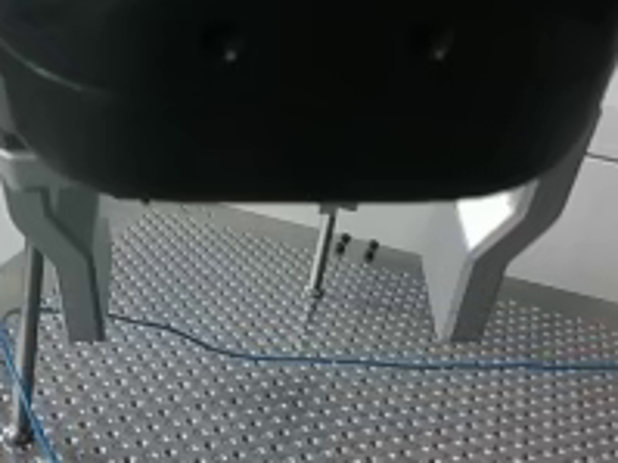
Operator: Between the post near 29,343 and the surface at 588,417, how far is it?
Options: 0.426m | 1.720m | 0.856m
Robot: 0.426m
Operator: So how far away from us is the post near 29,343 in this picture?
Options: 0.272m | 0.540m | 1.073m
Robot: 0.540m
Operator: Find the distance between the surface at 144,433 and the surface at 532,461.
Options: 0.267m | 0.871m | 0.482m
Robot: 0.267m
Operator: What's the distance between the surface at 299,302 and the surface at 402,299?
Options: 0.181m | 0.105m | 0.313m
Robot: 0.105m
